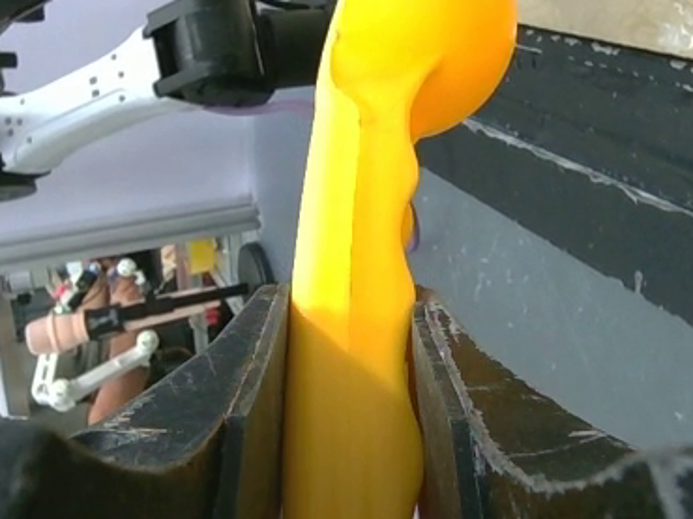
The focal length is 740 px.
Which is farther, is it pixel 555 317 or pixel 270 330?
pixel 555 317

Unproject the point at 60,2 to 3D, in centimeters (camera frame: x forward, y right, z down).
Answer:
(76.6, -30.2, -27.1)

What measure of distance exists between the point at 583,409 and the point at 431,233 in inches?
6.72

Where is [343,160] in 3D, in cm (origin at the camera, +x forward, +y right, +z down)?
(14.1, -0.1, -1.9)

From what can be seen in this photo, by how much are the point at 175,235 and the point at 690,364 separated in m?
0.674

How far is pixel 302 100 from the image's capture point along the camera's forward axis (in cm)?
70.1

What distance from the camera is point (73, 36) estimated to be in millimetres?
787

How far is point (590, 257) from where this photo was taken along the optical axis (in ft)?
1.231

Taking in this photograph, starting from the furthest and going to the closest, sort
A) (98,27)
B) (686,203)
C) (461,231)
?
(98,27) → (461,231) → (686,203)

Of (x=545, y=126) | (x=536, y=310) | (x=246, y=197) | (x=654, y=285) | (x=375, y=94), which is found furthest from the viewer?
(x=246, y=197)

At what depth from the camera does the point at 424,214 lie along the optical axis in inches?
20.80

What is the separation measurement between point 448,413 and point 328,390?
32 millimetres

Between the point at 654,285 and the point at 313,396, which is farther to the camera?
the point at 654,285

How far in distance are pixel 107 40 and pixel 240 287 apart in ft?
1.100

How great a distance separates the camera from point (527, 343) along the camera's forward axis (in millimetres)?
443

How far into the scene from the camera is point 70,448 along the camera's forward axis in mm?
41

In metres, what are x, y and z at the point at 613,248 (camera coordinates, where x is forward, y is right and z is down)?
(0.359, 0.131, -0.006)

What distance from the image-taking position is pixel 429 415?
99 millimetres

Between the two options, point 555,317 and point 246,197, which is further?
point 246,197

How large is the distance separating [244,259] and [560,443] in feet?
2.896

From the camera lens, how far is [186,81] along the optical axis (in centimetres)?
53.0

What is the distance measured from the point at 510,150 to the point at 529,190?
27 millimetres

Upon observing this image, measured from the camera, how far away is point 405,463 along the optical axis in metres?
0.109
